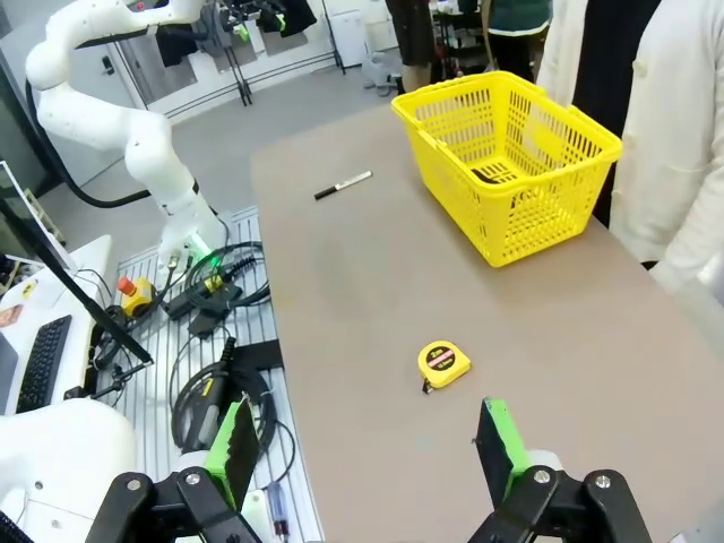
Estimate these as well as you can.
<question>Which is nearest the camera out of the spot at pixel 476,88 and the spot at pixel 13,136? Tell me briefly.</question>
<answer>The spot at pixel 476,88, it seems.</answer>
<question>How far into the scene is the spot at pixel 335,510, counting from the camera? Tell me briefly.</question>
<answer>Estimated at 15.1 inches.</answer>
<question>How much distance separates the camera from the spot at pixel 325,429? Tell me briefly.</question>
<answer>It's 17.8 inches away.</answer>
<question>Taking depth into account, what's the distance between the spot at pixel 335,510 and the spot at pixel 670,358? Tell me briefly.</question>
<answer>Around 16.2 inches, point to point.</answer>
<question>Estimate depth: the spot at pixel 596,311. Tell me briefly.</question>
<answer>17.4 inches.</answer>
